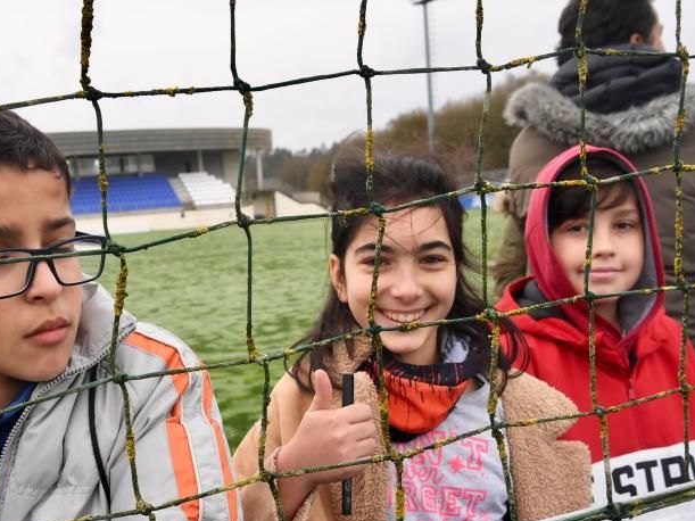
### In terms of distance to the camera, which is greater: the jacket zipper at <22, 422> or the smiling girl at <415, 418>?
The smiling girl

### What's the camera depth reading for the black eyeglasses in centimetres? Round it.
~104 centimetres

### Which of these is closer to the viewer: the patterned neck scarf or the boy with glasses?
The boy with glasses

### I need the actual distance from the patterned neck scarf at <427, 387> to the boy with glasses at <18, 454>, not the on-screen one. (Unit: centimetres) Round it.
~42 centimetres

